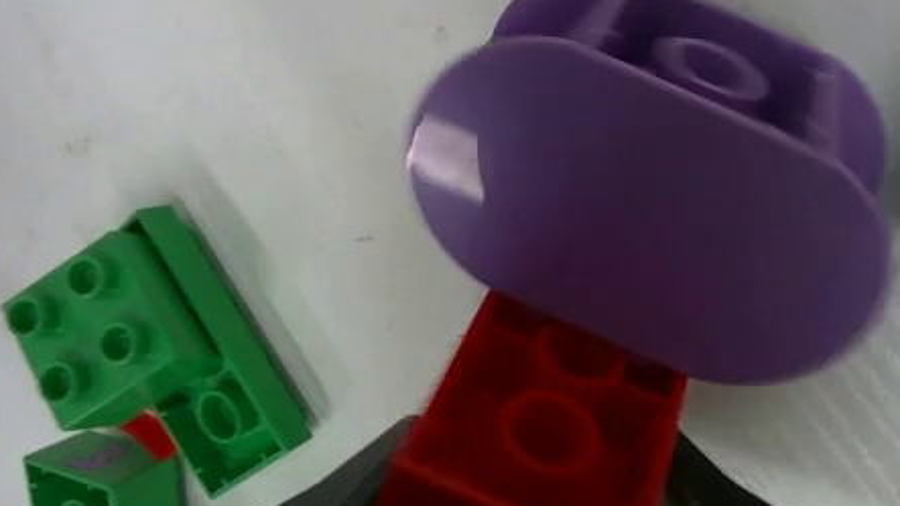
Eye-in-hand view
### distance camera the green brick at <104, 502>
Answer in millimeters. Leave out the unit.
201

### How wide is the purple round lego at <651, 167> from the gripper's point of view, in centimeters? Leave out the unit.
5.4

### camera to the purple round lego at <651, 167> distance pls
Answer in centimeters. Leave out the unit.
8.8

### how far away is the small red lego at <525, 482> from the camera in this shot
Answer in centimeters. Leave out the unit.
9.6

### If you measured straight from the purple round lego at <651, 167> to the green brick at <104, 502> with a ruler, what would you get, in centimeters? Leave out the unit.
18.0

